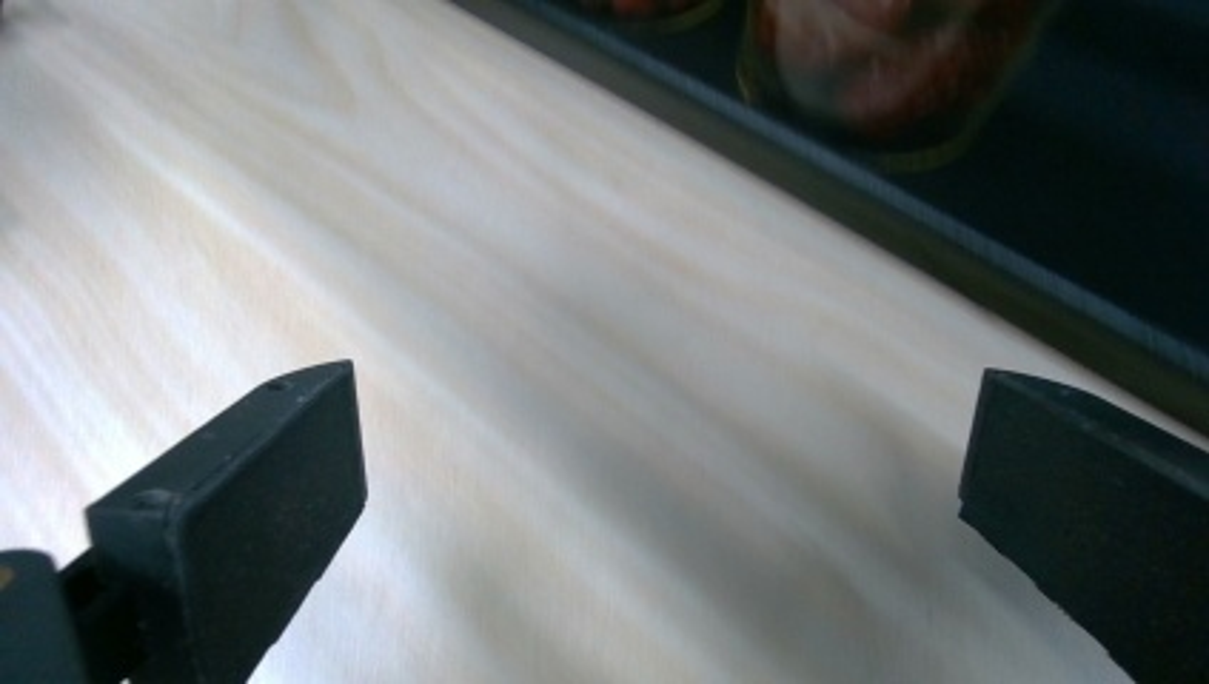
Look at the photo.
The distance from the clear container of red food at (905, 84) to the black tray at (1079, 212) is 51 mm.
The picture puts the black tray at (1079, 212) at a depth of 141 mm.
